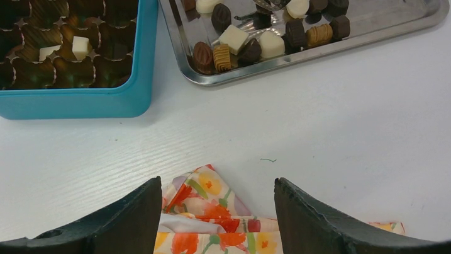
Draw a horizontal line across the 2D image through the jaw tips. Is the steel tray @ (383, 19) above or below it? above
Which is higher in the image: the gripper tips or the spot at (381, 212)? the gripper tips
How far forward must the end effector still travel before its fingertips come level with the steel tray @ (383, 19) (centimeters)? 27 centimeters
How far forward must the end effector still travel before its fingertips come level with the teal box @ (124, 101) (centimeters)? 13 centimeters
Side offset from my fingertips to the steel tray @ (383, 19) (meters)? right: 0.21 meters
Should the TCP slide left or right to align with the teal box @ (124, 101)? left
